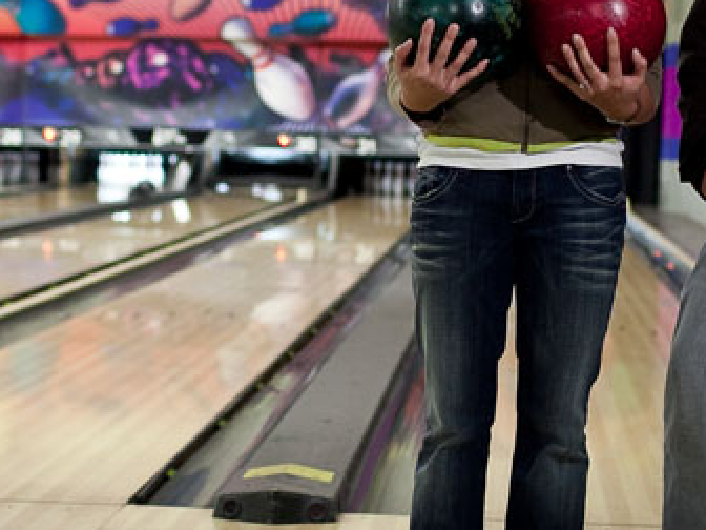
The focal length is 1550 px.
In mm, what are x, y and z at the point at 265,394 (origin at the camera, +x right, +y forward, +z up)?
(-228, 4111, -340)

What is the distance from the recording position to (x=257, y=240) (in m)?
8.15

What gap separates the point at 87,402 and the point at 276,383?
2.00 ft

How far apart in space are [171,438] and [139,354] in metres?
1.11

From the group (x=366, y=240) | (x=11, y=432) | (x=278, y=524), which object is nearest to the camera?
(x=278, y=524)

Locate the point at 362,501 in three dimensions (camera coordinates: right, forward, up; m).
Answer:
(0.02, 3.03, -0.46)

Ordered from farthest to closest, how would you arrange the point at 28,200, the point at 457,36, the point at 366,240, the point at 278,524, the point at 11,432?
the point at 28,200, the point at 366,240, the point at 11,432, the point at 278,524, the point at 457,36

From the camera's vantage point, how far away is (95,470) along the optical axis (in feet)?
10.4

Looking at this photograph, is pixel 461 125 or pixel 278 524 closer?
pixel 461 125

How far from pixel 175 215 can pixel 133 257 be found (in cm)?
254

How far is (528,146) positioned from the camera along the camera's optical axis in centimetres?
183

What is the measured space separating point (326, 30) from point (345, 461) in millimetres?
8419

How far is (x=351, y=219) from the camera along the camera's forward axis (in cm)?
973

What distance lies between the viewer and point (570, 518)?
1.92 meters

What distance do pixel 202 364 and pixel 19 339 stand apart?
29.6 inches

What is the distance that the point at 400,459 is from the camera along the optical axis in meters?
3.39

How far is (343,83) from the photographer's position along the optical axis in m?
11.5

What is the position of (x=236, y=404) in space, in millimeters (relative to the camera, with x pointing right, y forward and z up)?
(-291, 3917, -350)

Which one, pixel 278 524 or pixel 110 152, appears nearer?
pixel 278 524

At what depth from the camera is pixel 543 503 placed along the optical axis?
1.92 metres

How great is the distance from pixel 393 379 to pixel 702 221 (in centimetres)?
578

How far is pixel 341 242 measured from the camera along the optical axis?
808cm
